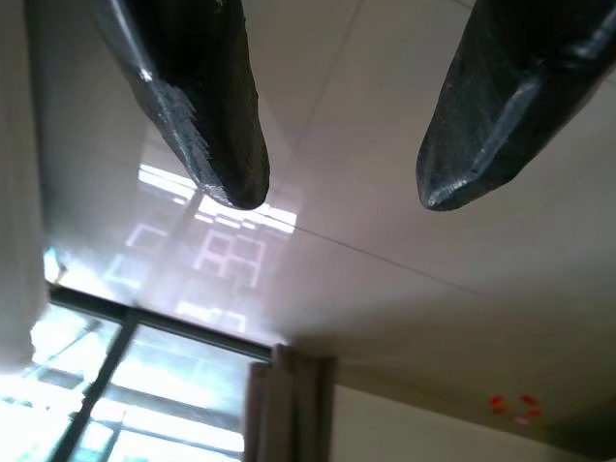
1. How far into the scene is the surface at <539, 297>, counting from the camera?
Roughly 0.983 m from the viewpoint.
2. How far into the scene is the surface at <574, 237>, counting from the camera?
Roughly 0.854 m from the viewpoint.
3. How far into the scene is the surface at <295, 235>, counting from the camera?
Roughly 0.967 m from the viewpoint.
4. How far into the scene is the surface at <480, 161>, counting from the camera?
Roughly 0.071 m from the viewpoint.
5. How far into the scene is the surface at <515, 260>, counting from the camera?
Roughly 0.907 m from the viewpoint.
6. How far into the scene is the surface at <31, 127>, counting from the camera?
Roughly 0.842 m from the viewpoint.
